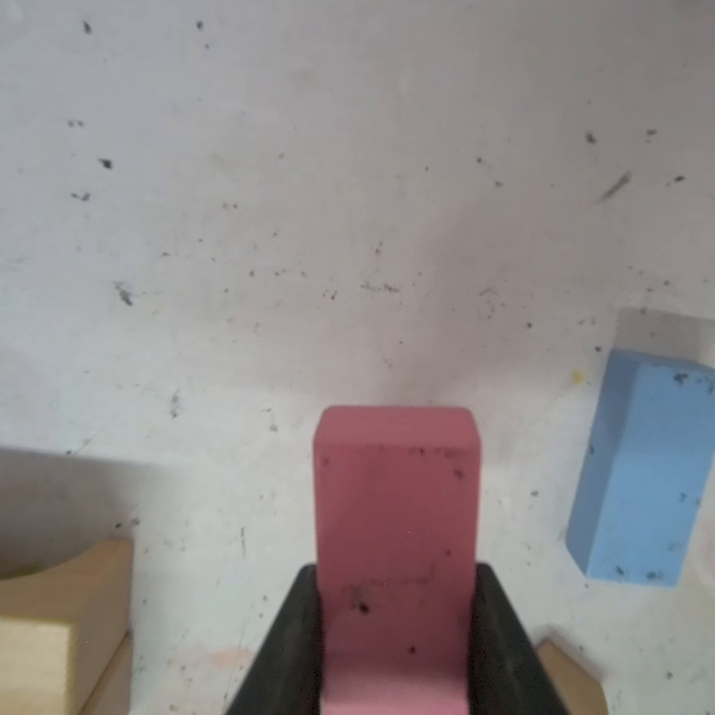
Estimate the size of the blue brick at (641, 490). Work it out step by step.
Physical span ≈ 6.1 cm
Endpoints: (619, 581), (674, 359)
Span in the image = √((674 - 619)² + (581 - 359)²) = 229 px
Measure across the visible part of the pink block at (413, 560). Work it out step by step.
Physical span ≈ 2.7 cm
Endpoints: (317, 560), (475, 560)
Span in the image = 475 - 317 = 158 px
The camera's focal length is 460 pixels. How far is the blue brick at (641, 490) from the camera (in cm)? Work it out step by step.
Distance = focal length · physical span / span in the image = 460 · 6.1 / 229 = 12.3 cm
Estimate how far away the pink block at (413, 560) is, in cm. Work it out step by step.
Distance = focal length · physical span / span in the image = 460 · 2.7 / 158 = 7.9 cm
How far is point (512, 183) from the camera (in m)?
0.12
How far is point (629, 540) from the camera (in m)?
0.13
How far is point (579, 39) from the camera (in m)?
0.12
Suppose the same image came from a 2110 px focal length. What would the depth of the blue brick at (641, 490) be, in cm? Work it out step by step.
Distance = focal length · physical span / span in the image = 2110 · 6.1 / 229 = 56.2 cm
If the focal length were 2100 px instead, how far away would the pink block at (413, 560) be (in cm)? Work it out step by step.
Distance = focal length · physical span / span in the image = 2100 · 2.7 / 158 = 35.9 cm
